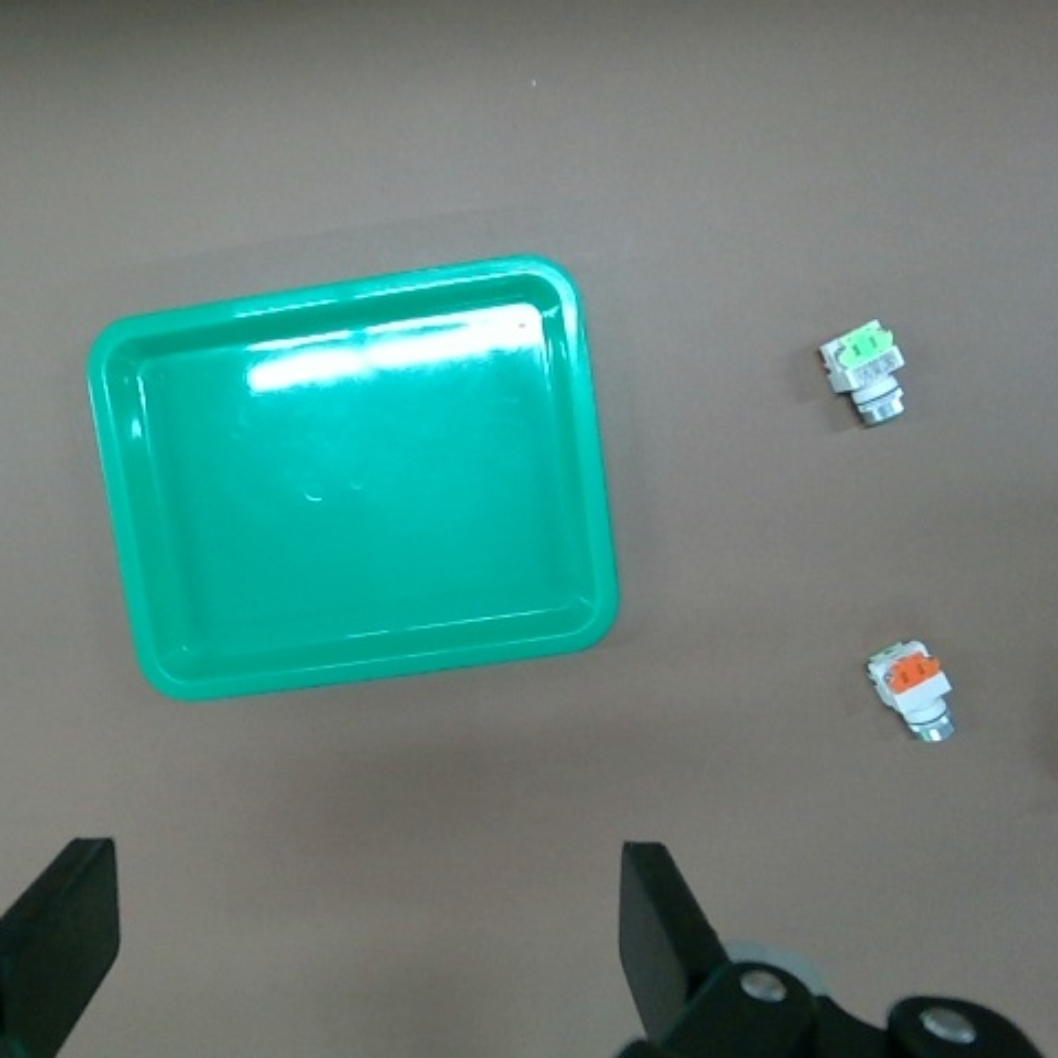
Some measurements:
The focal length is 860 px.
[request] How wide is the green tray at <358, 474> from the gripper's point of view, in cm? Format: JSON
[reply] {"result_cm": 32.8}
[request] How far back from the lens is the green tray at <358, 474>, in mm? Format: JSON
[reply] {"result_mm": 593}
